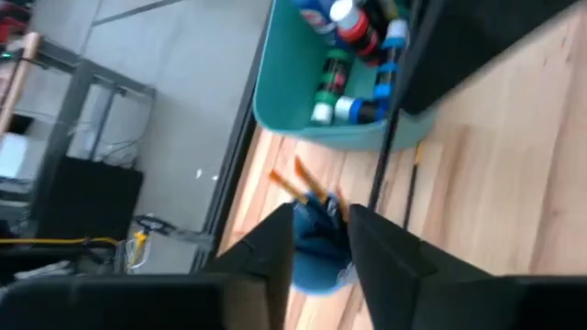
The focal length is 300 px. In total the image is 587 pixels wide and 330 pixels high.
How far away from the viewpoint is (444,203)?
1.023 ft

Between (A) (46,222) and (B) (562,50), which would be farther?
(A) (46,222)

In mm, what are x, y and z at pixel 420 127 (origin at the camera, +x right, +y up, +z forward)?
(129, 42, 308)

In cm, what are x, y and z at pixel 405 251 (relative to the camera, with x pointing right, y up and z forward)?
(2.5, -1.9, 6.8)

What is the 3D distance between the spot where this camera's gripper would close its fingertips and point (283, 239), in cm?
3.3

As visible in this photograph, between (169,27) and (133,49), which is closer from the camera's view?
(169,27)

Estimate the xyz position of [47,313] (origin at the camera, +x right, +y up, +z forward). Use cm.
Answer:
(-3.0, -1.8, 3.6)

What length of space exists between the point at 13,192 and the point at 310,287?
3104mm

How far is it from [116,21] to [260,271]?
449.0cm

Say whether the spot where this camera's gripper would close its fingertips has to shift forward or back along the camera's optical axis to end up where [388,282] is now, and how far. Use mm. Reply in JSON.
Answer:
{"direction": "back", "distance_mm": 38}

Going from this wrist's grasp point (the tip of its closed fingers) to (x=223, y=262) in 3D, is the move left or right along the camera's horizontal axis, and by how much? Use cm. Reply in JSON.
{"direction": "left", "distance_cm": 2.6}

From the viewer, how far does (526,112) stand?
0.288 metres

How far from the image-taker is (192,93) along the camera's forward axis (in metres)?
2.302

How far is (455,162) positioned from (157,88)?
2806mm

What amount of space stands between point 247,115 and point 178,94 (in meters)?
2.163

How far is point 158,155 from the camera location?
236.2 centimetres

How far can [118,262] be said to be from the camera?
2176mm

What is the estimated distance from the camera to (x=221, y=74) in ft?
7.046

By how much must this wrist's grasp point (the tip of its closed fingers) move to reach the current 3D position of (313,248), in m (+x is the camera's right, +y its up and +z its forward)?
(0.007, -0.062, 0.187)

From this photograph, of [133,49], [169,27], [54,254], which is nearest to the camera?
[54,254]

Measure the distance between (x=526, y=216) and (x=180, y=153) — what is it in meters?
2.214

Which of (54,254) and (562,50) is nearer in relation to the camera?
(562,50)

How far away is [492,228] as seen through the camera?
11.10 inches

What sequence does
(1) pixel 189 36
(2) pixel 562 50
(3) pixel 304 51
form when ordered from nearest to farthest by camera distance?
(2) pixel 562 50 < (3) pixel 304 51 < (1) pixel 189 36

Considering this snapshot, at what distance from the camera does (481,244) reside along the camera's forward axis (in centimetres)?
28.4

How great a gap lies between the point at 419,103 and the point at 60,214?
2.430 meters

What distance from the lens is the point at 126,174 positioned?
2269 mm
